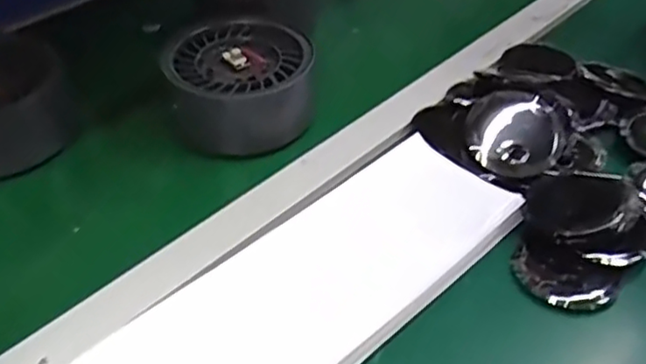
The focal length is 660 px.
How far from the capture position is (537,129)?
1.881 ft

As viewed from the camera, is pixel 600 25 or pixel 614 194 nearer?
pixel 614 194

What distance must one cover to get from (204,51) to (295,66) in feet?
0.306

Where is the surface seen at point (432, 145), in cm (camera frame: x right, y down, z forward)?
(9.7, -3.2, 58.1)

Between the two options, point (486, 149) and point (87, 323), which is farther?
point (486, 149)

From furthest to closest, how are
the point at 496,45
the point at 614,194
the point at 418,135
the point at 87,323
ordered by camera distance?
the point at 496,45 → the point at 418,135 → the point at 614,194 → the point at 87,323

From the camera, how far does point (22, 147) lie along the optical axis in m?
0.607

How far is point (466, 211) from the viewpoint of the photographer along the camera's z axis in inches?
22.10

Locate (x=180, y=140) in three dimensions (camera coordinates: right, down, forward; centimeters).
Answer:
(-13.3, -3.9, 61.3)

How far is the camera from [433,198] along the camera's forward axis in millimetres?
579

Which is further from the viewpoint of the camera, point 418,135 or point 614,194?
point 418,135

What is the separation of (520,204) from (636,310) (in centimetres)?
27.6

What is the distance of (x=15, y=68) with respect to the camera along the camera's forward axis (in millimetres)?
594

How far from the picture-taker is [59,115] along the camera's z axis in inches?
24.13

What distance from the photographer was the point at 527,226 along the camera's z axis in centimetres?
51.5

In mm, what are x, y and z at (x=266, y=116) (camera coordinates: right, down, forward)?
(-52, -60, 607)

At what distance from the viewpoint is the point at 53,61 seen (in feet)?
2.003

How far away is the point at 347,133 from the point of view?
0.626 metres

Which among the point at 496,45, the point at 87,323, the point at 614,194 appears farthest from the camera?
the point at 496,45

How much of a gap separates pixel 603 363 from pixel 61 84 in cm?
64.3

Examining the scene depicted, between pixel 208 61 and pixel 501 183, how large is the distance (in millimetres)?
285

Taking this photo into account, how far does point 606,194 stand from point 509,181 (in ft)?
0.242
